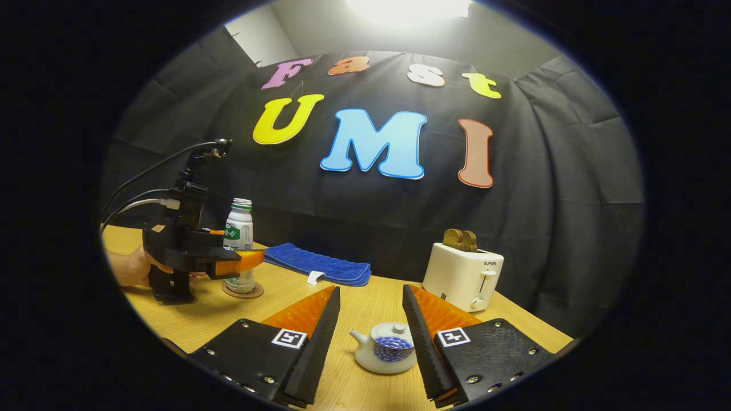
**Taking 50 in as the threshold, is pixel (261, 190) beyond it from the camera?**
no

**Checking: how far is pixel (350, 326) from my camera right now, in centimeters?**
25.4

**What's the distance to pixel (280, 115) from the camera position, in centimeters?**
62.4

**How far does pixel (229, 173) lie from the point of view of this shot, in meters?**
0.616

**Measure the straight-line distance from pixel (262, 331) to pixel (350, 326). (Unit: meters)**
0.253

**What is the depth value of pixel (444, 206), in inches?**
21.9

